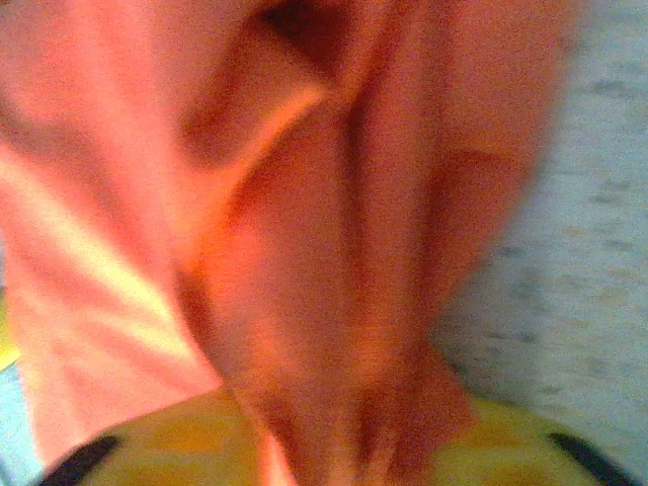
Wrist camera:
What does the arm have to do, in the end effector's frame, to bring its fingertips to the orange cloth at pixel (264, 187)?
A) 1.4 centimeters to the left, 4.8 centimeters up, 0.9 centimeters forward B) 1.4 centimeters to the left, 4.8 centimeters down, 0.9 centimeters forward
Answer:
A) 1.4 centimeters to the left, 4.8 centimeters up, 0.9 centimeters forward
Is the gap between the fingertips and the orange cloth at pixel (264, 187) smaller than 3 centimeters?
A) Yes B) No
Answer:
B) No
